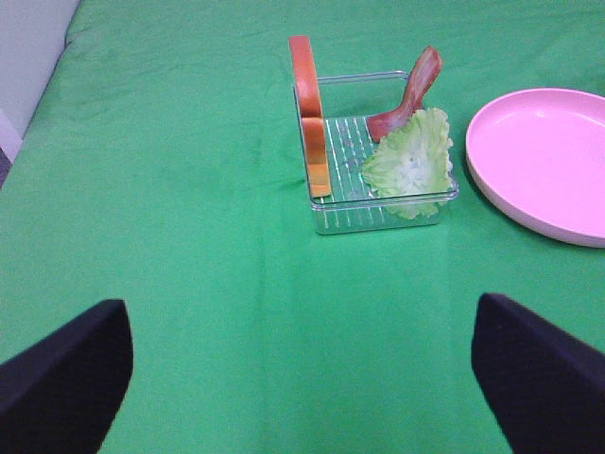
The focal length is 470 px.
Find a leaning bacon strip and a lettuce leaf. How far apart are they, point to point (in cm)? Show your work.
Leaning bacon strip: pixel (411, 95), depth ≈ 50.2 cm
Lettuce leaf: pixel (411, 164), depth ≈ 47.7 cm
Gap across the image ≈ 7.6 cm
Depth gap = 50.2 - 47.7 = 2.5 cm
Distance = √(gap across the image² + depth gap²) = √(7.6² + 2.5²) = 8.0 cm
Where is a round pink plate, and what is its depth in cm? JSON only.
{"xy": [539, 156], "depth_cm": 49.1}
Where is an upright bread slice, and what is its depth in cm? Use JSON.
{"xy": [307, 113], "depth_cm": 39.7}
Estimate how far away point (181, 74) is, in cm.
61.7
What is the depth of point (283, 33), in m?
0.68
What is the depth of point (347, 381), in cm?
35.2
